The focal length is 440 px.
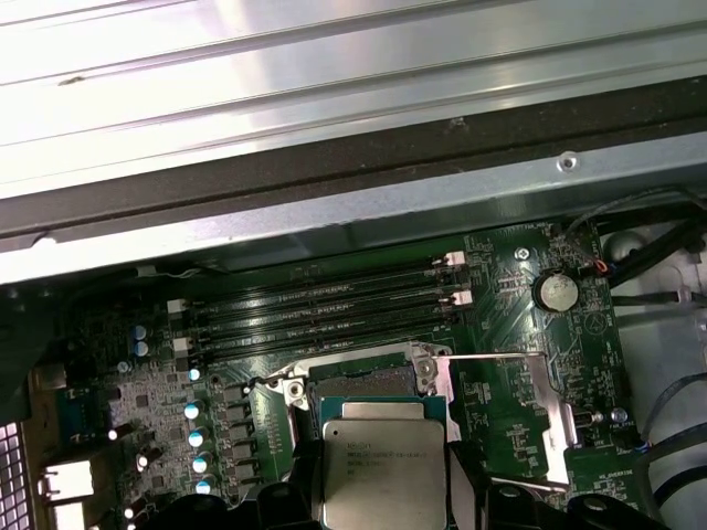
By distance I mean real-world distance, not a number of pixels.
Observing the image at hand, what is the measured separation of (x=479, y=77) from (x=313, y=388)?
0.212 m

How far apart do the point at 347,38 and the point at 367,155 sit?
217mm

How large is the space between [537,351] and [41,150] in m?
0.326

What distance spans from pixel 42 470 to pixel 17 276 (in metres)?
0.172

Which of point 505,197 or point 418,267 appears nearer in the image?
point 505,197

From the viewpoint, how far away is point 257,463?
238mm

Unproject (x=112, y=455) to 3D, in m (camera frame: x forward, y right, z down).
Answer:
(0.232, -0.129, 0.099)

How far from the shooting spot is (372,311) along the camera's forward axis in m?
0.239

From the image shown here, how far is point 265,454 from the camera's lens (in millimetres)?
239

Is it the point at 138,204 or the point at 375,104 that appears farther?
the point at 375,104

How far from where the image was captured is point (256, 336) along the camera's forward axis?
24.1 cm

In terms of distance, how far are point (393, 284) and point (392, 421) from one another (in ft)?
0.320

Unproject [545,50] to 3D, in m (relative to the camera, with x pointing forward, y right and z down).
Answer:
(0.269, 0.120, -0.138)

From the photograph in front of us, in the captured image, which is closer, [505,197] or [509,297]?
[505,197]

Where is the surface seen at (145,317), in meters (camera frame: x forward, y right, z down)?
(0.245, -0.116, 0.026)

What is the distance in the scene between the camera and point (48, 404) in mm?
225

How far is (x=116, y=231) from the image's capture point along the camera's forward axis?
9.4 cm

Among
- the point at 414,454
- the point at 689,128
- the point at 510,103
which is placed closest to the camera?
the point at 689,128

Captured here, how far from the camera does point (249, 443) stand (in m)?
0.235

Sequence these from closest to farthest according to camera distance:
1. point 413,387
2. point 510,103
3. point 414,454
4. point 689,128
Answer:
point 689,128
point 414,454
point 413,387
point 510,103

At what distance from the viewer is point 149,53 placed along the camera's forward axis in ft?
0.908

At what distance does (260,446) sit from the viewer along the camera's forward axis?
0.239 meters

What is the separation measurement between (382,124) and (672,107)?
0.196 metres
